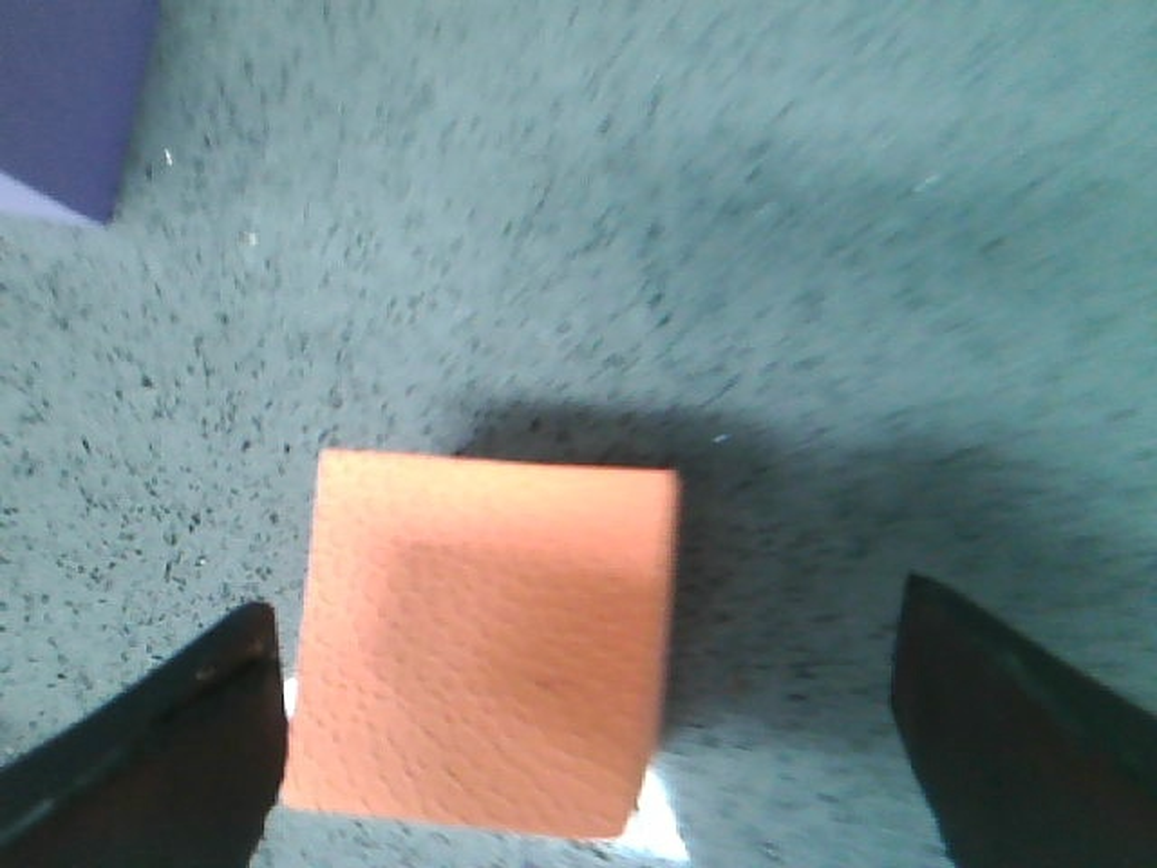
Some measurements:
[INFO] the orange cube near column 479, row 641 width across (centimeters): 5.9
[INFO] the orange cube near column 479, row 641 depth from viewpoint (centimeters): 14.3
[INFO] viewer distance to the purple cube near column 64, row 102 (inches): 7.9
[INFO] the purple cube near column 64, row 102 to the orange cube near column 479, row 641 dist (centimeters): 15.6
